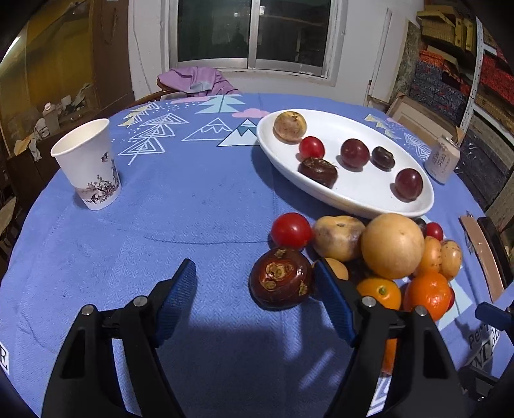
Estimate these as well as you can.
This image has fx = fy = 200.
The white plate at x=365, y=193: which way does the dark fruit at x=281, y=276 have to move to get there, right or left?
right
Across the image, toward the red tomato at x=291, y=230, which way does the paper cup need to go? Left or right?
right
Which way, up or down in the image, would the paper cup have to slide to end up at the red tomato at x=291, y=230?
down
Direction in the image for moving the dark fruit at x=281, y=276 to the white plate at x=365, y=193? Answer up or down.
up
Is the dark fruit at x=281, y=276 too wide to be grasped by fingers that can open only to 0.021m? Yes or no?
yes
